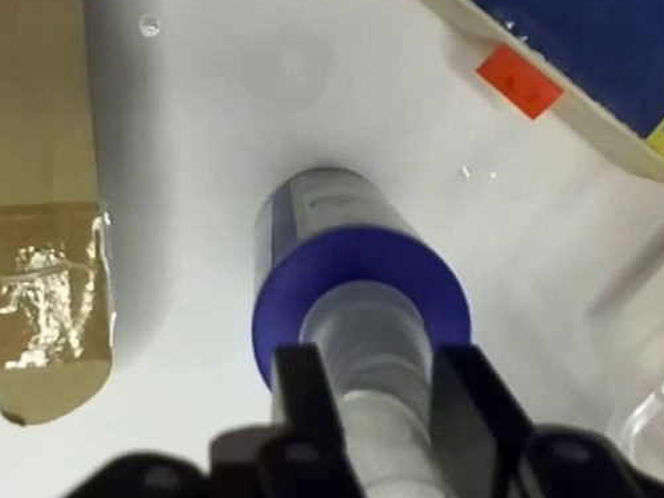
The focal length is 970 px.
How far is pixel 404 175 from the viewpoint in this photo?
1.194 feet

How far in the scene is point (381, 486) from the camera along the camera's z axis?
0.501 ft

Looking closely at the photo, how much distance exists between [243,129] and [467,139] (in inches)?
3.18

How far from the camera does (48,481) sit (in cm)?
36.9

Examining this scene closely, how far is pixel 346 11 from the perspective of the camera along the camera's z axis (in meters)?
0.350

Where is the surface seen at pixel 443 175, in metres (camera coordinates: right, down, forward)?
(0.039, -0.027, 0.365)

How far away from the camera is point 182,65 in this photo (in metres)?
0.347

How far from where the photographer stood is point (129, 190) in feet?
1.158

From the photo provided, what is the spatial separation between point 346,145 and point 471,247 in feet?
0.198

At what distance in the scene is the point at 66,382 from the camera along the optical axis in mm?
307

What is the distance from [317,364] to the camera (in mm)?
157

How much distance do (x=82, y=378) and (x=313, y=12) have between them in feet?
0.495

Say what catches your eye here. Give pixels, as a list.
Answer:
- clear lid (383, 436)

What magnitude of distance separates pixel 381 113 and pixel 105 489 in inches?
10.26

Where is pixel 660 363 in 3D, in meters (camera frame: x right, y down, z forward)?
(0.121, 0.043, 0.382)

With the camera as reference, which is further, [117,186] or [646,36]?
[117,186]

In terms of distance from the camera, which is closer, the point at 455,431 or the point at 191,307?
the point at 455,431

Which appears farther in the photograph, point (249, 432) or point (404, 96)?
point (404, 96)
